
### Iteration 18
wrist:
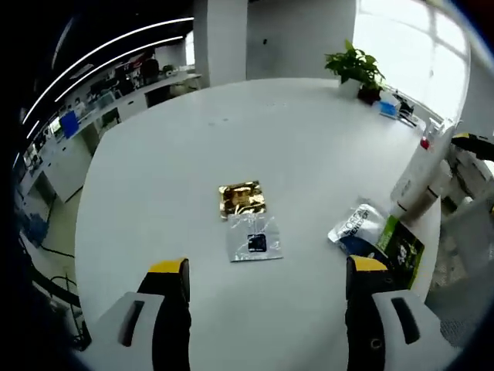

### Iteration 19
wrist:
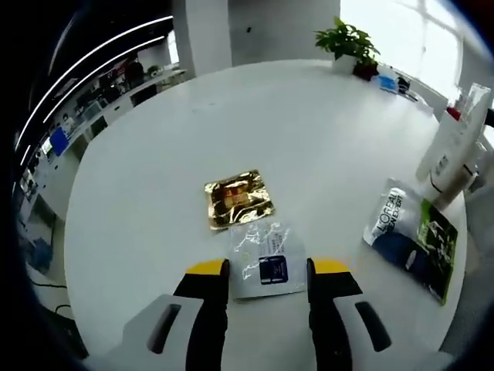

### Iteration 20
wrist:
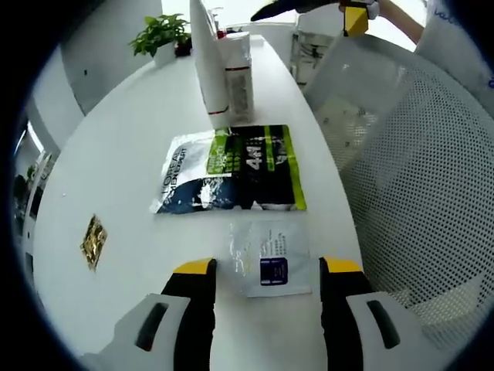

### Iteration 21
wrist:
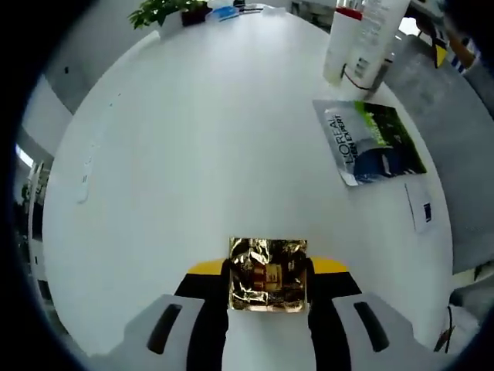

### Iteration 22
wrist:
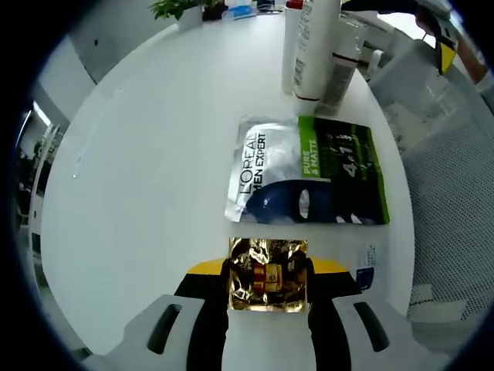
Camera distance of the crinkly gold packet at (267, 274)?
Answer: 11.4 cm
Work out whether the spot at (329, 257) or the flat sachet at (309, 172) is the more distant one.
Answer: the flat sachet at (309, 172)
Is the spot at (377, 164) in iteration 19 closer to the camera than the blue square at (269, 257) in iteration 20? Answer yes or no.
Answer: no
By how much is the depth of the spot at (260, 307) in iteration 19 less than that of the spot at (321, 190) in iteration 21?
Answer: 4.1 cm
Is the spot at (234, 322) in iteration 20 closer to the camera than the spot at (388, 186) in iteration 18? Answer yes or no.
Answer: yes
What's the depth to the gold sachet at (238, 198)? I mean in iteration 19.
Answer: 16.6 cm
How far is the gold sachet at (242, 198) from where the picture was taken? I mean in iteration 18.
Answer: 23.4 cm
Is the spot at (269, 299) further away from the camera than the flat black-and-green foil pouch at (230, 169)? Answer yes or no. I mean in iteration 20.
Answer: no
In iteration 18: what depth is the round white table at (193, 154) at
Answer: 31.0 cm
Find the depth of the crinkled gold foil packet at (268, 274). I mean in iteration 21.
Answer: 11.1 cm
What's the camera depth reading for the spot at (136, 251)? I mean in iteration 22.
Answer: 12.5 cm
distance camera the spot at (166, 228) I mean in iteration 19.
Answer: 14.7 cm
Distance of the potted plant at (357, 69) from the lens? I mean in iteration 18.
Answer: 59.3 cm
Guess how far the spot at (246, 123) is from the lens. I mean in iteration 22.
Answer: 16.7 cm
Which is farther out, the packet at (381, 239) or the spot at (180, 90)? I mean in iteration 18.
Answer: the spot at (180, 90)
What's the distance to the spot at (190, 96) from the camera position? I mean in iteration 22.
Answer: 19.3 cm
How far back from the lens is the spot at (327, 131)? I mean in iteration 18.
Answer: 39.0 cm
